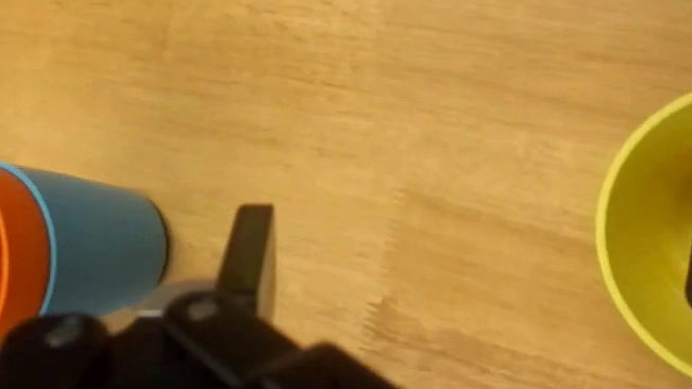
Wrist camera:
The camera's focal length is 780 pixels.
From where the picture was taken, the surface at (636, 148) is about 20.6 cm away.
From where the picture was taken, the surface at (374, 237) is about 32.5 cm away.
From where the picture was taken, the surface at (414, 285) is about 31.8 cm away.
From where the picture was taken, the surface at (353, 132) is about 32.9 cm away.
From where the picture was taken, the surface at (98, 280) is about 31.6 cm away.
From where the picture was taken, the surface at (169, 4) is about 36.9 cm away.
